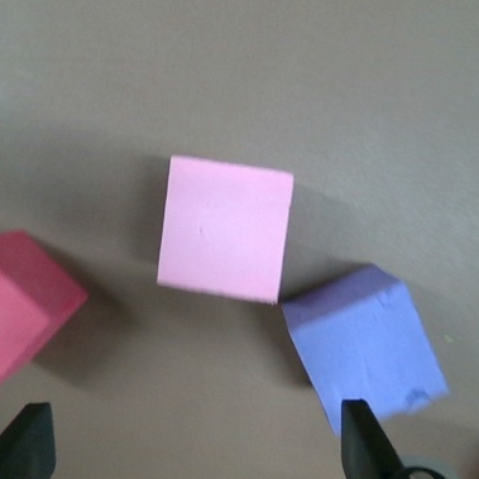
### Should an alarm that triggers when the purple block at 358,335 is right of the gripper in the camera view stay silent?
No

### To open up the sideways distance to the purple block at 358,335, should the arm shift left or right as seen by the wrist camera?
Left

